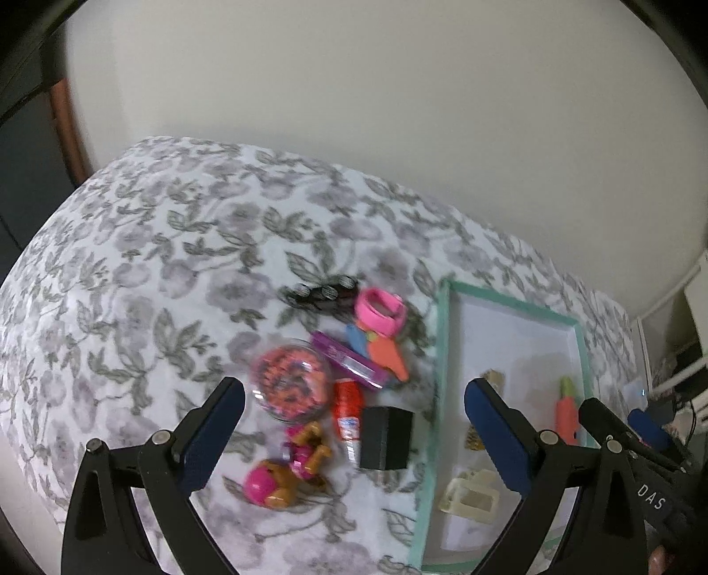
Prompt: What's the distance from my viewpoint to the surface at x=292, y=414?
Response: The surface at x=292, y=414 has a depth from the camera of 20.0 cm.

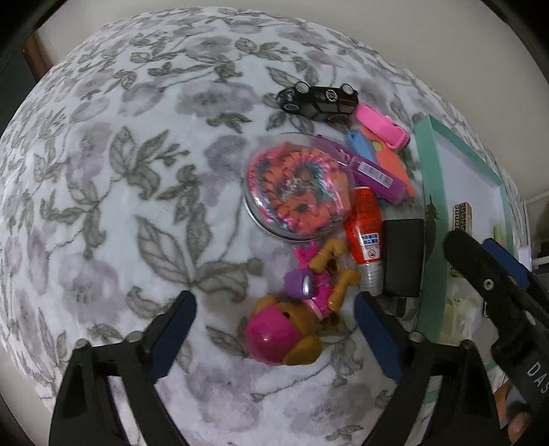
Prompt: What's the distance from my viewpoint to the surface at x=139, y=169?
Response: The surface at x=139, y=169 has a depth from the camera of 13.3 cm.

